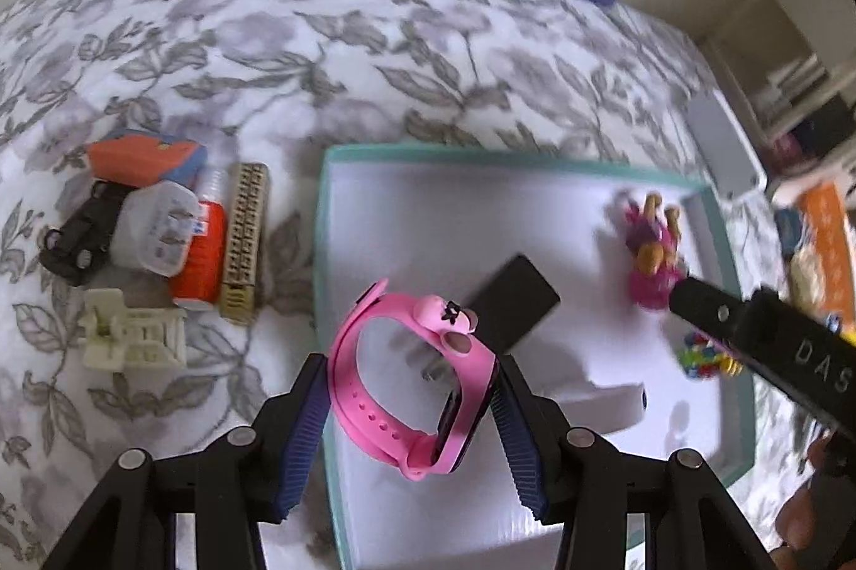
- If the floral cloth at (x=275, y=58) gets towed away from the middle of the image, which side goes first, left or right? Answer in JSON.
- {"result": "left"}
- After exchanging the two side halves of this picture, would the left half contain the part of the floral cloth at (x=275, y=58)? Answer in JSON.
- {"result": "no"}
